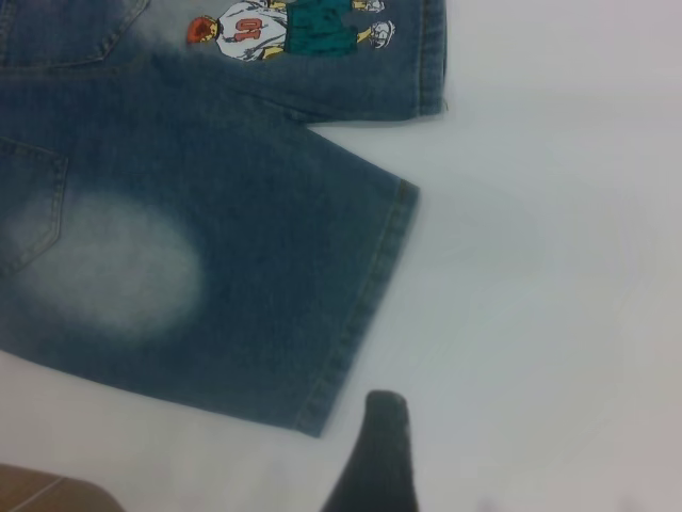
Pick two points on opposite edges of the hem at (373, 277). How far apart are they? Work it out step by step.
Real size: about 18.2 cm
Endpoints: (305, 433), (415, 185)
Size in pixels = sqrt((415 - 305)^2 + (433 - 185)^2) = 271 px
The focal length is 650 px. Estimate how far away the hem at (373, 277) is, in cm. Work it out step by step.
Depth = focal length * real size / size in pixels = 650 * 18.2 / 271 = 43.7 cm
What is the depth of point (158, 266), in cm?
46.4
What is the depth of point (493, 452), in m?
0.387
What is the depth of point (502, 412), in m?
0.394
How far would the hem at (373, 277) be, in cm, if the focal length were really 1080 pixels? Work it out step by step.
Depth = focal length * real size / size in pixels = 1080 * 18.2 / 271 = 72.5 cm
